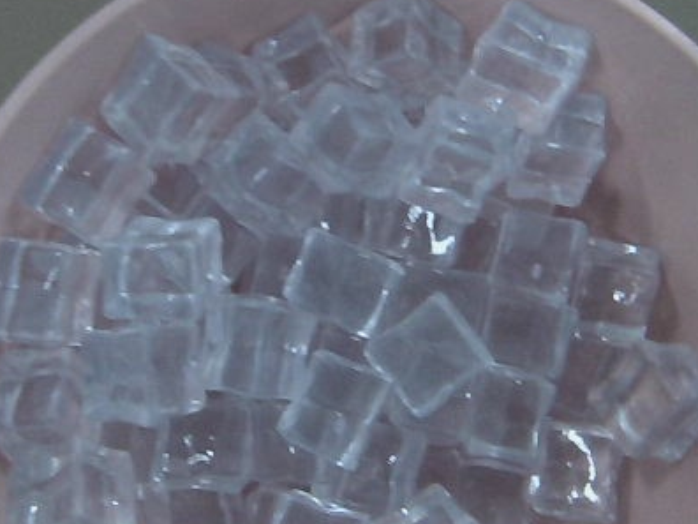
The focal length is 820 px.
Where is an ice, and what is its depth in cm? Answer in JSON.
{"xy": [85, 187], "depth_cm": 18.1}
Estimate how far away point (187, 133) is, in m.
0.188
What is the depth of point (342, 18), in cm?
19.1
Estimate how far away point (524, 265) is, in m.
0.206
